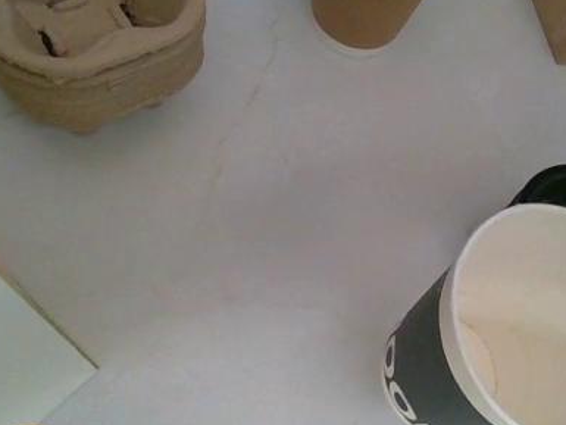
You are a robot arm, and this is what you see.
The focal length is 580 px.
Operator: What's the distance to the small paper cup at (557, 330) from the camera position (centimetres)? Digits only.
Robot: 23.3
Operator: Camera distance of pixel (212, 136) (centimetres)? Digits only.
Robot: 36.4
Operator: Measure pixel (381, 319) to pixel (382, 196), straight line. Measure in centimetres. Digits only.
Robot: 8.0
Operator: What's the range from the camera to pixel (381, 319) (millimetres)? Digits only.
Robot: 333
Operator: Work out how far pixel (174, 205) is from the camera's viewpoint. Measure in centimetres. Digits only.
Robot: 34.1
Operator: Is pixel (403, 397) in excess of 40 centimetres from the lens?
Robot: No.
